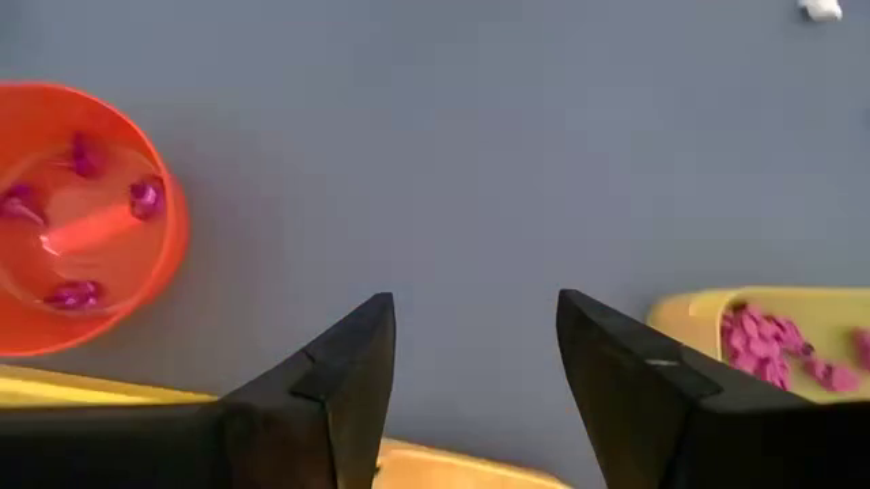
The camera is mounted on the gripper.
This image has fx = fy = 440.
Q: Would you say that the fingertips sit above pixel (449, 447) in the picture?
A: Yes.
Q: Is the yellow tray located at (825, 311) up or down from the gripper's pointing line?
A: In gripper coordinates, pointing straight at the yellow tray located at (825, 311) requires the gripper to move down.
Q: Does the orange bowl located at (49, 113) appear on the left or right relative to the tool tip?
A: My answer: left.
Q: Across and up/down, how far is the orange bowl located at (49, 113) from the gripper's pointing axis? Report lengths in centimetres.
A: In the end effector's frame, pointing the fingers straight at the orange bowl located at (49, 113) calls for a shift of 19.5 cm to the left and 4.1 cm up.
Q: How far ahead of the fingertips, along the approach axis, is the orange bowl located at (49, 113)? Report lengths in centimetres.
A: I'd say 12.2 cm.
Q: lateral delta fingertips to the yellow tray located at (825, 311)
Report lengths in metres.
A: Roughly 0.245 m to the right for the yellow tray located at (825, 311).
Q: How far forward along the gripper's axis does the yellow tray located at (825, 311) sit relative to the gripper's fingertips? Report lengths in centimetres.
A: Approximately 15.6 cm.
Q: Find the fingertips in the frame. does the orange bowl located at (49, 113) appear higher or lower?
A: The orange bowl located at (49, 113) is higher in the frame.
